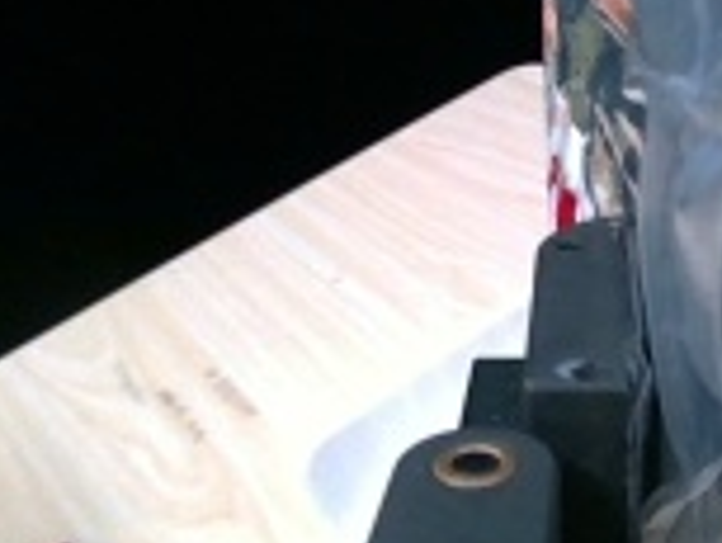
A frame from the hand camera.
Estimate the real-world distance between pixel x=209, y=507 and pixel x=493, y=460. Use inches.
17.1
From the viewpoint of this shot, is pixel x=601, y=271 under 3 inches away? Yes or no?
No.
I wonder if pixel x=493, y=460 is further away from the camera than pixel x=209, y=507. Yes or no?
No.
